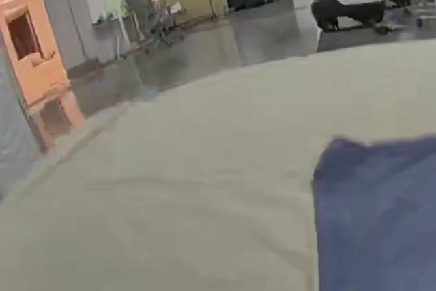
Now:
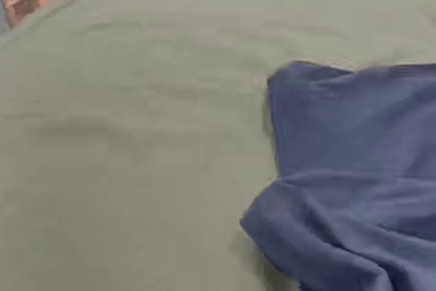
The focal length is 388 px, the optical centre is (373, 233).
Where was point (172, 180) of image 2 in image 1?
out of view
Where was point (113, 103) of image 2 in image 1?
out of view
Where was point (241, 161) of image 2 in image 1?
out of view
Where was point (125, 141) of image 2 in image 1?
out of view
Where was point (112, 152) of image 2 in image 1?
out of view
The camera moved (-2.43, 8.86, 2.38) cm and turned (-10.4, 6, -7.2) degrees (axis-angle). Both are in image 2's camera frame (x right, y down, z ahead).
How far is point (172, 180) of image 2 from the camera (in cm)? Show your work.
Same point in image 1: out of view, so can't triangulate
Depth by eye ≈ 22.1 cm
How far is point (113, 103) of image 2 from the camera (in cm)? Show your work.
Same point in image 1: out of view, so can't triangulate
Depth by eye ≈ 28.2 cm
